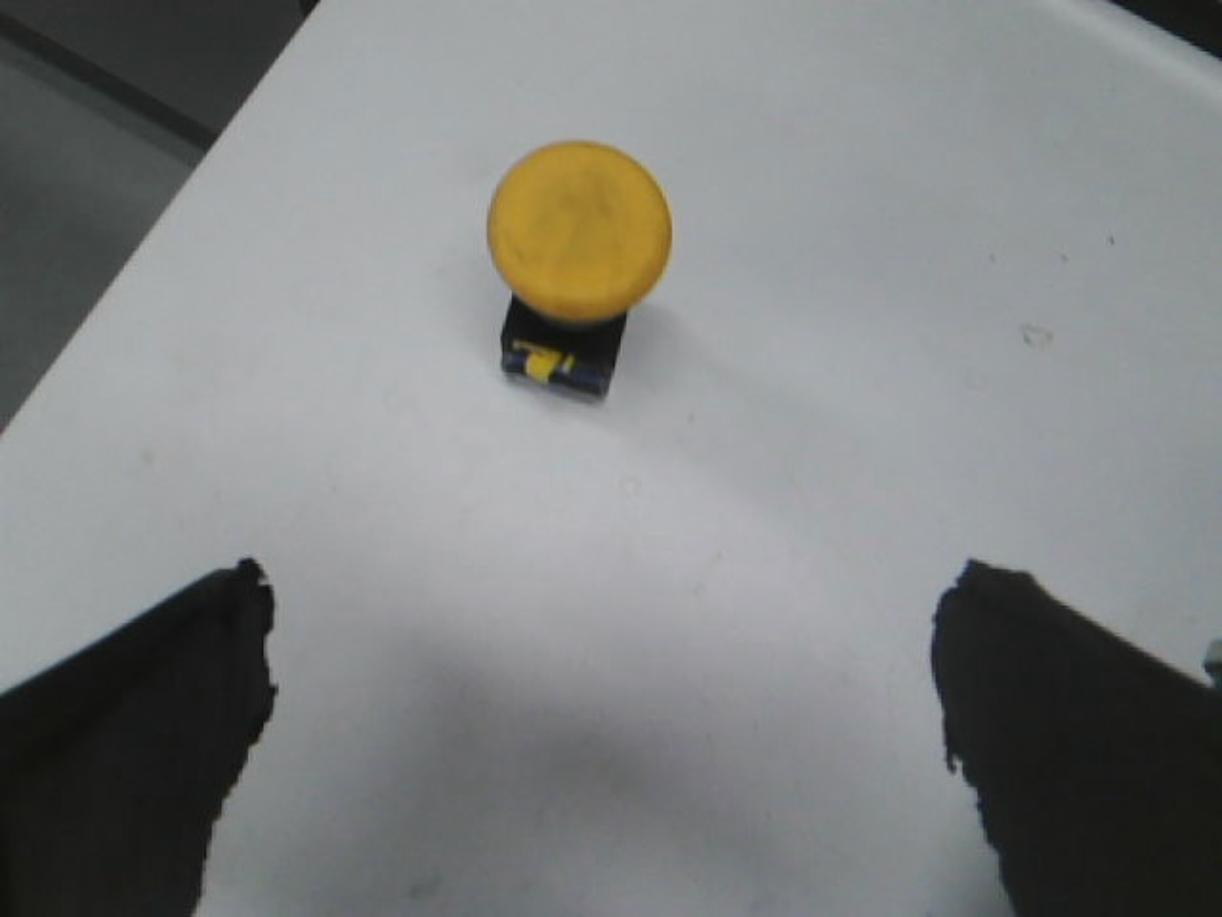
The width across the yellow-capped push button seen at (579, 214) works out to 0.038 m.
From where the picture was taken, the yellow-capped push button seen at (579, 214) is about 0.192 m away.
